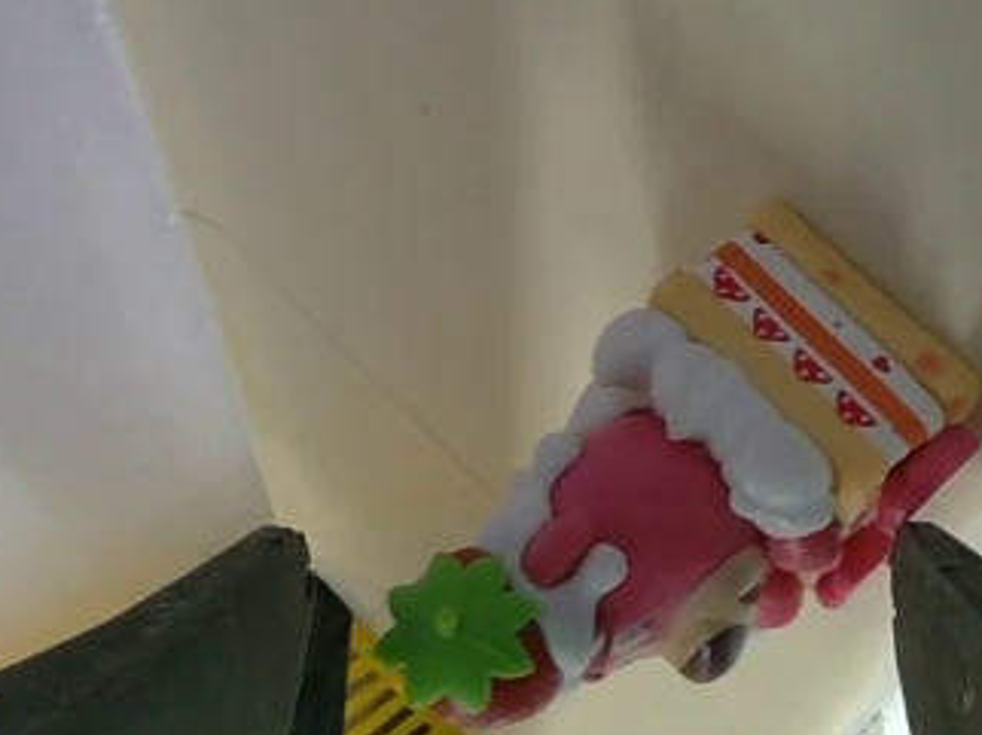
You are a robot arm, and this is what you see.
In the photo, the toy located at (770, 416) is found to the right of the gripper.
